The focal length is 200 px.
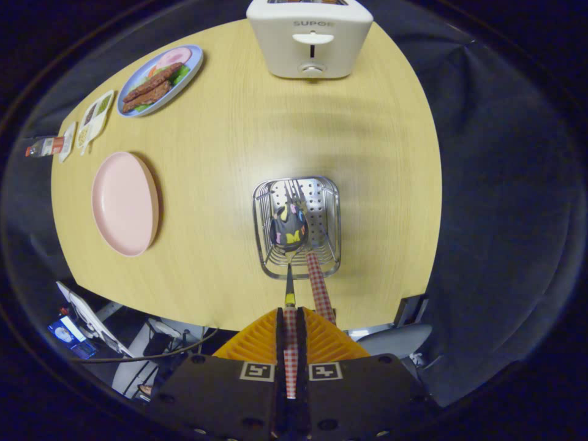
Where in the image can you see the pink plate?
(124,203)

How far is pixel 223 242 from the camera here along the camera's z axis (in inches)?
11.67

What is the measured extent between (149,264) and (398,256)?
47.2 centimetres

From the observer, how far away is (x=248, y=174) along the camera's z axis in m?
0.272

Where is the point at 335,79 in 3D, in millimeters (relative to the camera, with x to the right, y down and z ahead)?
(65, -260, 231)

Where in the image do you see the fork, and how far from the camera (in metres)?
(319,288), 0.156 metres

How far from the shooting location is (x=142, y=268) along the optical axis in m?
0.310

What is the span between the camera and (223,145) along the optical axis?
261 mm

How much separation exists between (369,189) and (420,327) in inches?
26.40

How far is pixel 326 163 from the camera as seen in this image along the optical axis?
26.8 cm

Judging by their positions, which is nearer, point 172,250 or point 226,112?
point 226,112

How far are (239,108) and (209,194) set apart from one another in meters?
0.160

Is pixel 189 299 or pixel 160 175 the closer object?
pixel 160 175

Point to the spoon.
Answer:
(289,231)

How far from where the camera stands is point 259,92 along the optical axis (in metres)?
0.239

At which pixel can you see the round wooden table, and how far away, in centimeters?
[218, 153], 26.4 centimeters

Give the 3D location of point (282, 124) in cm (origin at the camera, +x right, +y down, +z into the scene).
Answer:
(-1.8, -16.0, 25.4)

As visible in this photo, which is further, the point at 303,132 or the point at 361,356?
the point at 303,132

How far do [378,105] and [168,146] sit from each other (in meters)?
0.351

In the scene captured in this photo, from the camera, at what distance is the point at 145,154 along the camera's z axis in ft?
0.850

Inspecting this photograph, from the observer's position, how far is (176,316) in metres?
0.336

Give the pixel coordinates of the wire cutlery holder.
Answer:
[333, 211]

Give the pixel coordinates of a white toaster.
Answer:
(309, 38)
